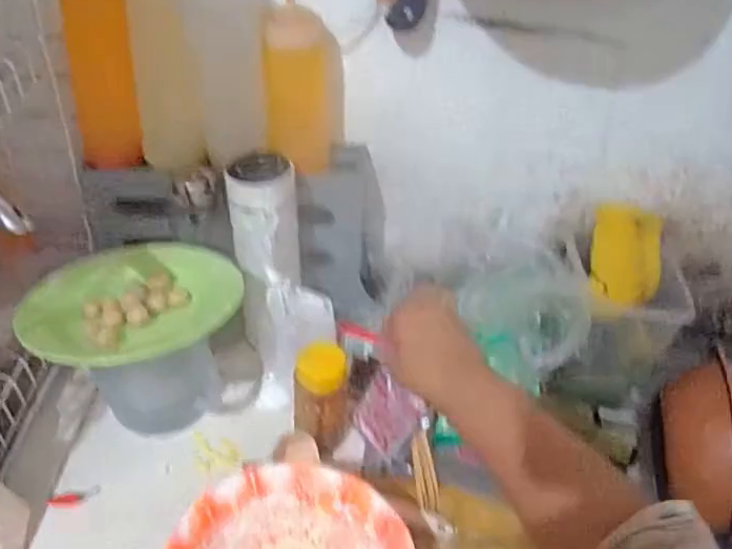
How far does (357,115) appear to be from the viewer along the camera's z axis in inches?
26.17

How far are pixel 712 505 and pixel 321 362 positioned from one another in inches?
18.03

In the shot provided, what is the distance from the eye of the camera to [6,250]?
0.696 metres

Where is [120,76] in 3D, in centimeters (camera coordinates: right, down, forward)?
(-22.6, -20.3, 58.1)

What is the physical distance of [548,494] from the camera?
0.381m

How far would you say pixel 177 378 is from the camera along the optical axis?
22.79 inches

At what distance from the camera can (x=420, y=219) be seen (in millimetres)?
736

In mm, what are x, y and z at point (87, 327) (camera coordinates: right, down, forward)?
(-236, 41, 514)

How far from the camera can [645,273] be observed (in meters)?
0.624

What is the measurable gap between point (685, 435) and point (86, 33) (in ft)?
2.390

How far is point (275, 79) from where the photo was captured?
0.583 m

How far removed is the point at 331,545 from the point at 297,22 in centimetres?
45.1

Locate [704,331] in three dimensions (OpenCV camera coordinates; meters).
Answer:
(0.466, 0.050, 0.790)

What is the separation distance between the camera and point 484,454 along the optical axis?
1.418 ft

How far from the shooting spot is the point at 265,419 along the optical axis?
655 mm

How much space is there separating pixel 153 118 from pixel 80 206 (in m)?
0.133
